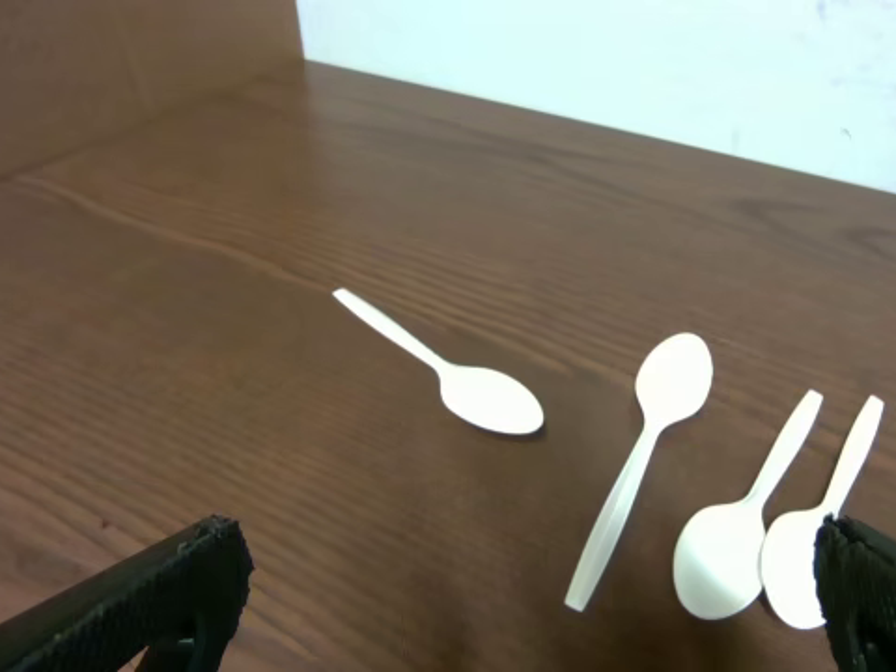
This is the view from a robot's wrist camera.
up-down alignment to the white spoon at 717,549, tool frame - down 11.6 centimeters
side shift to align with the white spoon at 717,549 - right 8.0 centimeters
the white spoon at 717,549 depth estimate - 24.9 centimeters
